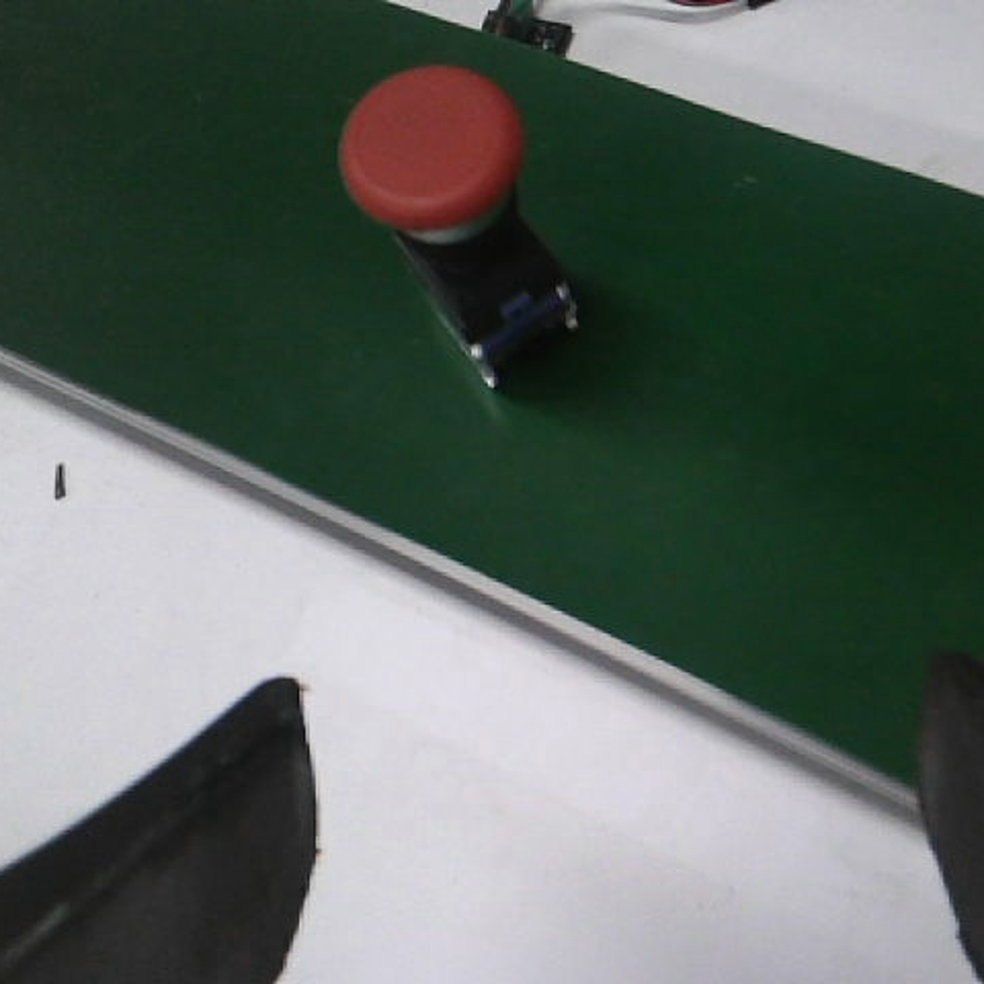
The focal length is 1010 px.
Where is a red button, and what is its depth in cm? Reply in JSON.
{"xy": [431, 138], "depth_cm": 20.1}
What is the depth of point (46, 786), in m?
0.314
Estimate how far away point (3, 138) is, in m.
0.312
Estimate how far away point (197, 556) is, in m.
0.336
